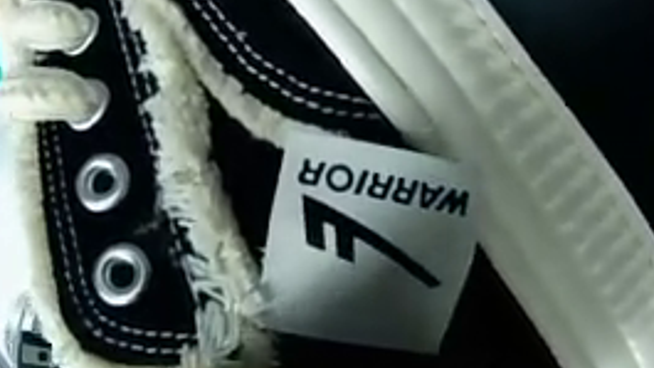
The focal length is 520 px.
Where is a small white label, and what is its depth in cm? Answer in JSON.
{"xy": [373, 221], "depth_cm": 8.9}
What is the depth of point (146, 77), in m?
0.096
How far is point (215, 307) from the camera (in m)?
0.088
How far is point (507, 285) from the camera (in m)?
0.093
